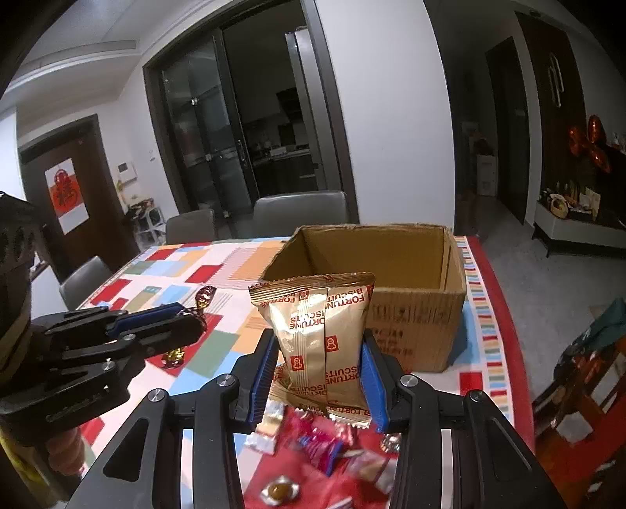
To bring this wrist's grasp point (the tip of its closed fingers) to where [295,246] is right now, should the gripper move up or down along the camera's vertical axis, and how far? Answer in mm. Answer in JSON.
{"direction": "up", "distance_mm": 72}

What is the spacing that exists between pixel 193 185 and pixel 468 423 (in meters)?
2.26

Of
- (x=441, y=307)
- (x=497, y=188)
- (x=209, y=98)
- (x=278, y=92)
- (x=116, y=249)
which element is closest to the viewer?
(x=441, y=307)

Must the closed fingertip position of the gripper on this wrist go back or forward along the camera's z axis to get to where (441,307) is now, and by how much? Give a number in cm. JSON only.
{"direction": "forward", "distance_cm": 8.2}

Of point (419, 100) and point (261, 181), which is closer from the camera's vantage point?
point (419, 100)

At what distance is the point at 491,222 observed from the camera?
2.07 metres

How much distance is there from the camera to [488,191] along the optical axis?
8.774ft

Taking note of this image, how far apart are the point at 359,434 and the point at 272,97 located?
13.310 feet

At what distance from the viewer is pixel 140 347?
0.10m

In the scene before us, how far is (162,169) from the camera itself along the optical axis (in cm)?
167.1

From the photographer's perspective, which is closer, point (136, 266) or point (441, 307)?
point (441, 307)

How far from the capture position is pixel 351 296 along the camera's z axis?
0.362 feet

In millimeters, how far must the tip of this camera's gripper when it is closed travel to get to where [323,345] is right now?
27

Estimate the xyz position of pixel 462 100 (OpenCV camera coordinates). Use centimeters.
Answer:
(211.5, -246.3, 237.4)

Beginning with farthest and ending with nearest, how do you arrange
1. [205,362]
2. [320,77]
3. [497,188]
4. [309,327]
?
[497,188] > [320,77] > [205,362] > [309,327]

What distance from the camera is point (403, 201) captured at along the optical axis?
1309 mm

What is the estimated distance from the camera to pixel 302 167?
3346mm

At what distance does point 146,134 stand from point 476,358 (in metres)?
2.52

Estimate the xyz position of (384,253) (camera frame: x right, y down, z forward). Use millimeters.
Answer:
(105, -25, 363)

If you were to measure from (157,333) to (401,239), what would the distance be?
0.32 metres

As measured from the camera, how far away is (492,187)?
2.61m

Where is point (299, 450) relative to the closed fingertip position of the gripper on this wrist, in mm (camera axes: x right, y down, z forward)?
(-20, 165, 85)

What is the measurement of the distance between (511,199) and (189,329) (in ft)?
11.02

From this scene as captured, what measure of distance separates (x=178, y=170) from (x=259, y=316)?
1985mm

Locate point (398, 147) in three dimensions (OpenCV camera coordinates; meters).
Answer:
(0.443, -0.664, 1.136)

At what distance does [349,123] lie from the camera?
114.4 centimetres

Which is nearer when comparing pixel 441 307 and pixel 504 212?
pixel 441 307
